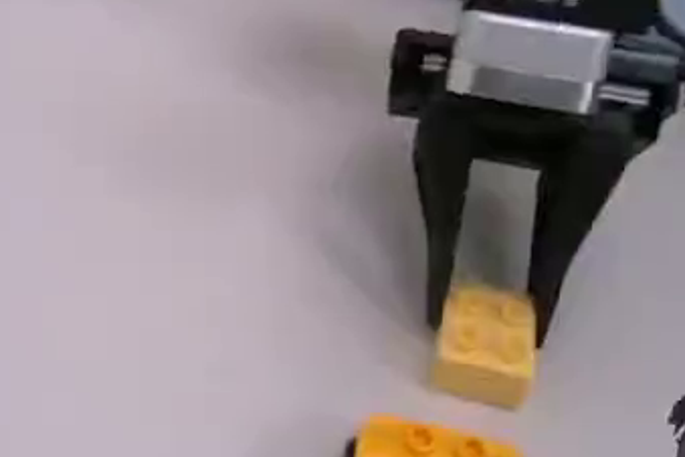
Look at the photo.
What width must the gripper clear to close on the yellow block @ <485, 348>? 3.4 centimeters
